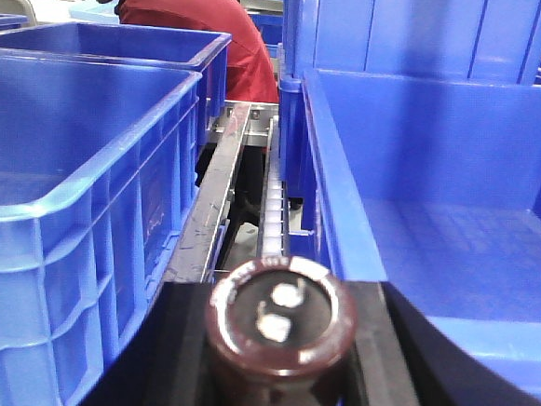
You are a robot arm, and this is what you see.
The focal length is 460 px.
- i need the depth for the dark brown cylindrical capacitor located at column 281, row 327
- 8.7 cm.
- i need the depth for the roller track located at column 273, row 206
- 64.7 cm.
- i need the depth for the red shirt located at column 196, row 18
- 118.7 cm.
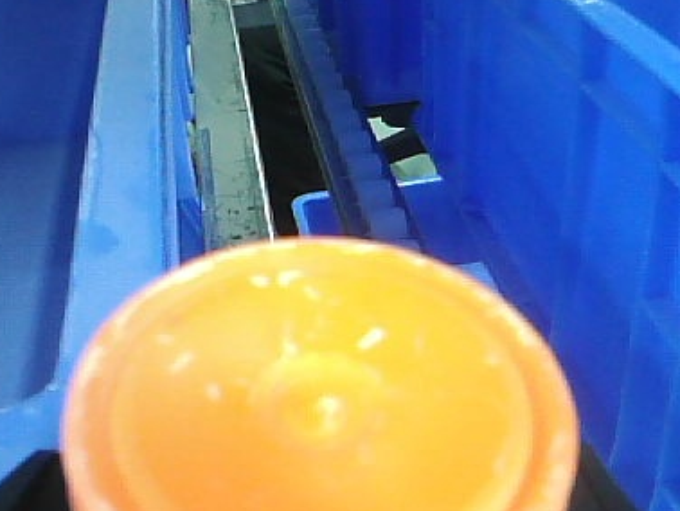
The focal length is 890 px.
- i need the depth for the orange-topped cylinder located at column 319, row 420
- 8.0 cm.
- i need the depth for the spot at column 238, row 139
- 53.8 cm.
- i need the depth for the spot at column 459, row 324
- 9.1 cm.
